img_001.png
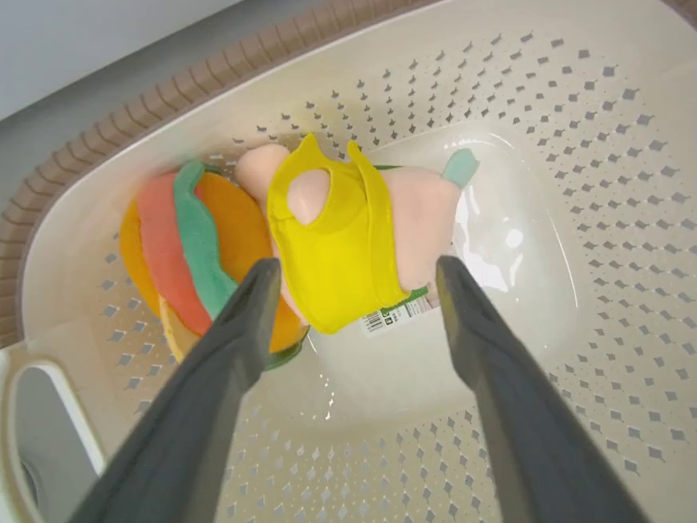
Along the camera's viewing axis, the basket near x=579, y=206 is 0.24 metres out.
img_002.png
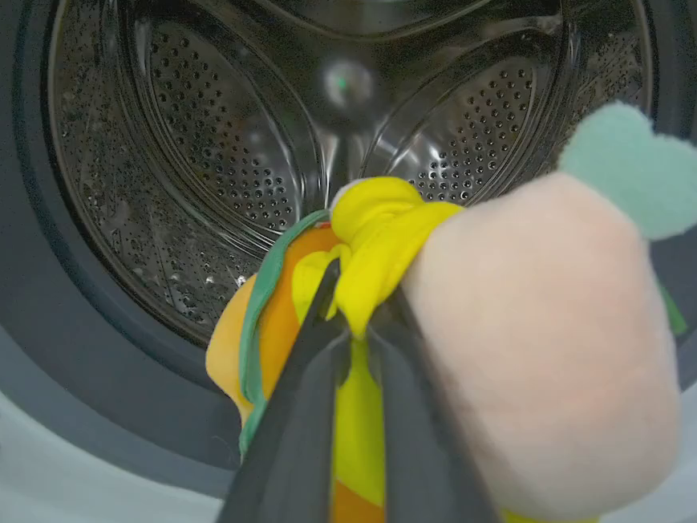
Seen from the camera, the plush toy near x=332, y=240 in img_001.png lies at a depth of 0.19 metres.
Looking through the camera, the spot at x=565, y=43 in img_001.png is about 0.16 metres away.
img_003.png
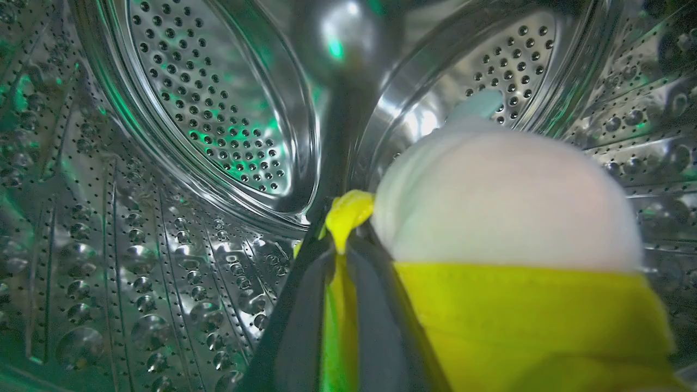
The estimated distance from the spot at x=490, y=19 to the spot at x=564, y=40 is 0.09 metres.
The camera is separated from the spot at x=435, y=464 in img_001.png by 0.25 metres.
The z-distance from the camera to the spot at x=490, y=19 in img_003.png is 0.28 metres.
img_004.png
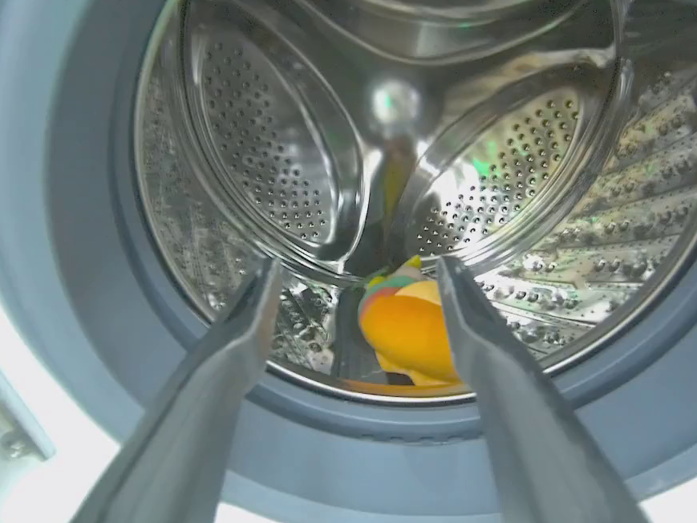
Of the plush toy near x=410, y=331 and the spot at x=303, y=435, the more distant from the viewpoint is the plush toy near x=410, y=331.
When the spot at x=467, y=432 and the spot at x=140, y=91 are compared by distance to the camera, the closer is the spot at x=140, y=91.
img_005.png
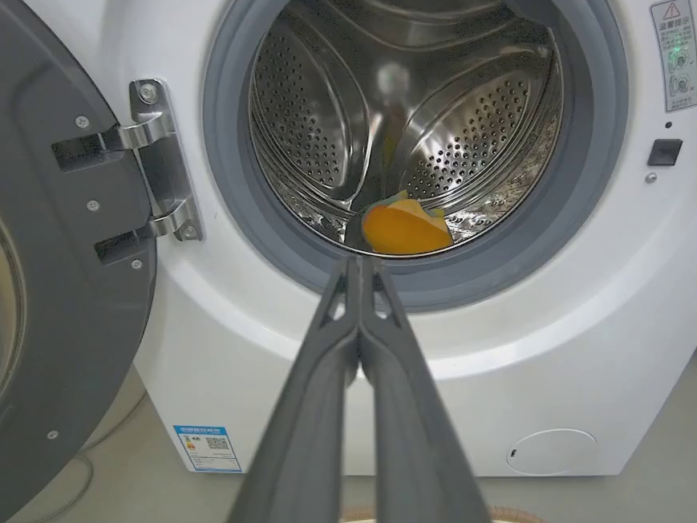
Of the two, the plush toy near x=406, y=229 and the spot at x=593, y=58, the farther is the plush toy near x=406, y=229.
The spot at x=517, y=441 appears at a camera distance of 0.49 metres.
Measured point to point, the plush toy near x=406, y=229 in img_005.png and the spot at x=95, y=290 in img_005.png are 0.39 metres apart.
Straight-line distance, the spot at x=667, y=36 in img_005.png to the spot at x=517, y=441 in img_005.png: 0.45 metres.
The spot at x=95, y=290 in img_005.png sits 0.30 metres from the camera.
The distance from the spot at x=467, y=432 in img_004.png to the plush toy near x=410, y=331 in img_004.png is 0.13 metres.
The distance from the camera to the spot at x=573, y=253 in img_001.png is 0.26 metres.
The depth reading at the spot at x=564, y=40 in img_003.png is 0.28 metres.
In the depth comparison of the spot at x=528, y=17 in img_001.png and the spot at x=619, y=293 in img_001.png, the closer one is the spot at x=528, y=17 in img_001.png.
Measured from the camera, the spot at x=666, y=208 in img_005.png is 0.32 metres away.
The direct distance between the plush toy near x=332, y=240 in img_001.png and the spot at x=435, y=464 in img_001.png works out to 0.17 metres.
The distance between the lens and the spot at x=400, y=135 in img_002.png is 0.50 metres.
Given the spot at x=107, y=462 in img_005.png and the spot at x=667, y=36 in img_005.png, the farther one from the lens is the spot at x=107, y=462 in img_005.png.
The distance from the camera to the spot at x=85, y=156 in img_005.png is 0.28 metres.
